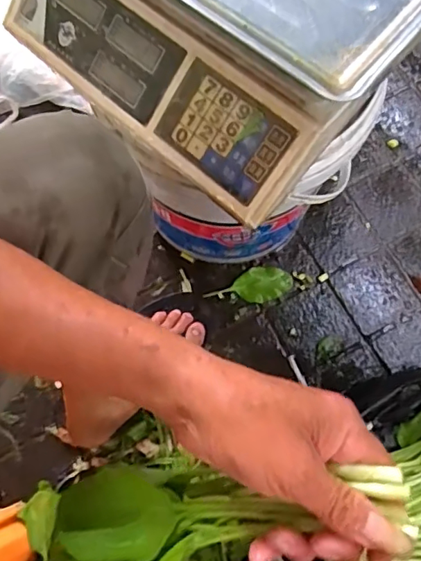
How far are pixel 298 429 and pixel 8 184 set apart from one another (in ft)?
0.712

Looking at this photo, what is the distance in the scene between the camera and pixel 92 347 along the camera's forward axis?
11.02 inches

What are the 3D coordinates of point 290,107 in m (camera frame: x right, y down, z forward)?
(0.061, -0.132, 0.389)

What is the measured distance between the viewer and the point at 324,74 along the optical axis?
365 millimetres

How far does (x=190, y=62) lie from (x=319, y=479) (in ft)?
1.037

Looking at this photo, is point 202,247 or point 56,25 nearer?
point 56,25

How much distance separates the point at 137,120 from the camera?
0.448m

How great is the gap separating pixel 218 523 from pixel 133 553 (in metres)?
0.054

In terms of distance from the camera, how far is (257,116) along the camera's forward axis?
39.8 cm

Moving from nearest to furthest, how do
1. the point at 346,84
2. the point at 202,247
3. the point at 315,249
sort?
the point at 346,84, the point at 202,247, the point at 315,249

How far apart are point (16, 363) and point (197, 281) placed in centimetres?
51.7

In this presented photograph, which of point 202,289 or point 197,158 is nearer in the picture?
point 197,158

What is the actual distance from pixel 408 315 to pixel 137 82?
1.796 ft

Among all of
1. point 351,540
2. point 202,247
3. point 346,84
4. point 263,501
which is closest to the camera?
point 351,540

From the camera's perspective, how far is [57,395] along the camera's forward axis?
29.99 inches

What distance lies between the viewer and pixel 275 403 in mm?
274

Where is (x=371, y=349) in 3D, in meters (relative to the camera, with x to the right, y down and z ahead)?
(0.228, 0.095, 0.780)

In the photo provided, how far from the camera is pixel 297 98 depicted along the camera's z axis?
38.8 centimetres

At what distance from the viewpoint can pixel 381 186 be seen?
2.754 ft

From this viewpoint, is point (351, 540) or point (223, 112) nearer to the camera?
point (351, 540)

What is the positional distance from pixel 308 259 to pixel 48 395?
1.400 ft

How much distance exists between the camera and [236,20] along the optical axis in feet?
1.242

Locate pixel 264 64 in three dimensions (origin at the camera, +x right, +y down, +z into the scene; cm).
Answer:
(4.2, -16.6, 38.8)
